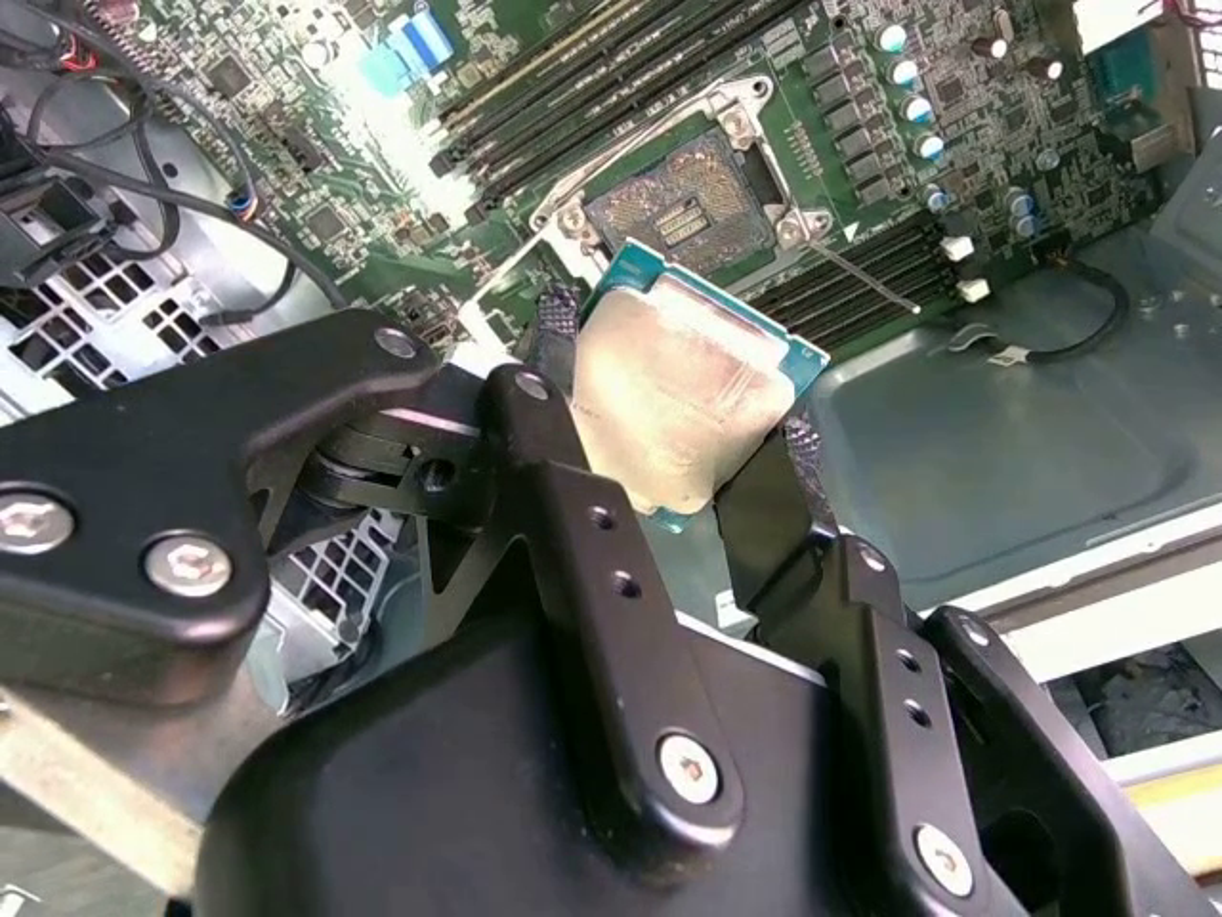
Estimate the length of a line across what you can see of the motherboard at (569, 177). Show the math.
Physical size: about 33.7 cm
Edges: (258, 177), (1148, 177)
Size in pixels = 1148 - 258 = 890 px
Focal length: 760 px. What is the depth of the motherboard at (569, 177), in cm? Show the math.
Depth = focal length * physical size / size in pixels = 760 * 33.7 / 890 = 28.8 cm
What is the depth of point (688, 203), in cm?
29.0
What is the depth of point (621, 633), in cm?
7.3
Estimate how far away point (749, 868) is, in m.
0.065
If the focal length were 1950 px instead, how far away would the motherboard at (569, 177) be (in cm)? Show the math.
Depth = focal length * physical size / size in pixels = 1950 * 33.7 / 890 = 73.8 cm
